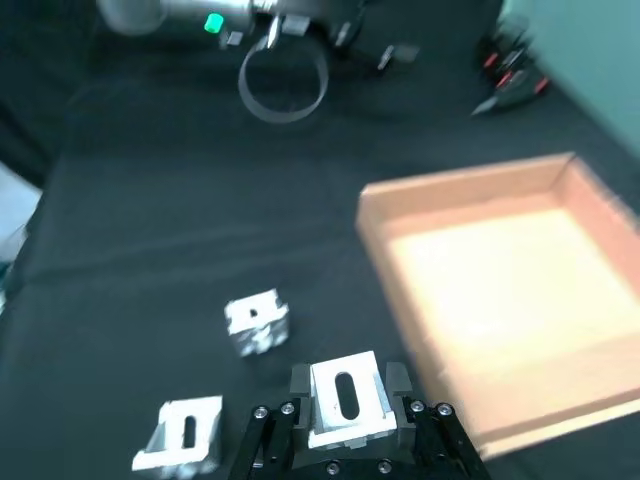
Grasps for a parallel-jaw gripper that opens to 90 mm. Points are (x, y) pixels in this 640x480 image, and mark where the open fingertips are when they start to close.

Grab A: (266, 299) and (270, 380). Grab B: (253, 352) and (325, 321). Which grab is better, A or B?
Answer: A

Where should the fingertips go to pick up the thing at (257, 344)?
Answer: [[199, 348], [321, 329]]

